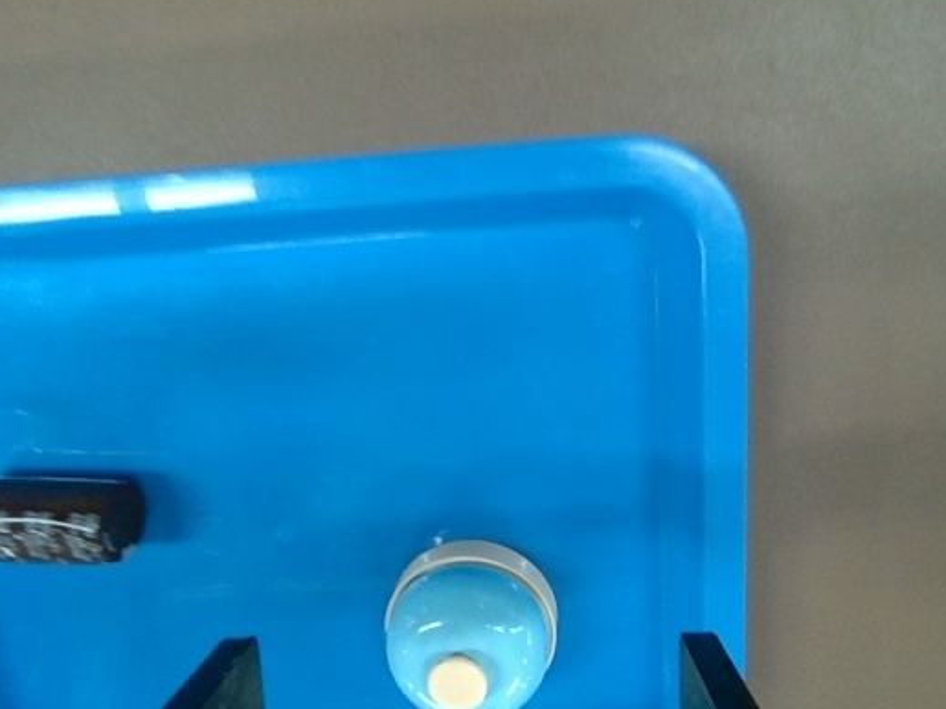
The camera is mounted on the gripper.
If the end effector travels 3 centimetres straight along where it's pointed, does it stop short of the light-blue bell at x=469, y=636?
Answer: Yep.
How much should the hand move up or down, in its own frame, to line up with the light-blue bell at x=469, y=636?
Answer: Down 3.3 centimetres.
